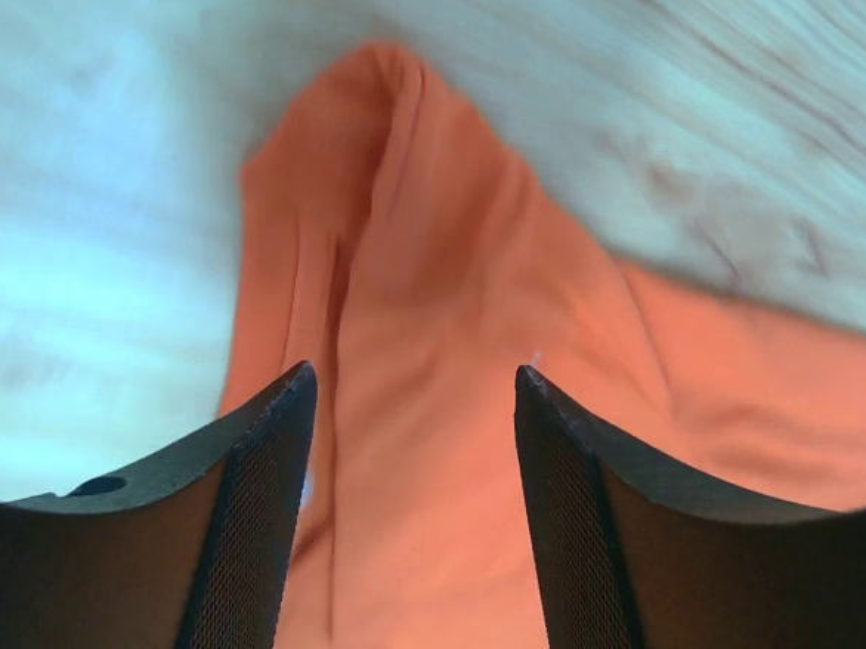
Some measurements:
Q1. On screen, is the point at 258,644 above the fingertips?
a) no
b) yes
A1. a

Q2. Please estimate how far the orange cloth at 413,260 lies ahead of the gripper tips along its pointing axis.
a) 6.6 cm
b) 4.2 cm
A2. b

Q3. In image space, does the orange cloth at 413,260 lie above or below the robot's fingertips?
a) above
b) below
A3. a

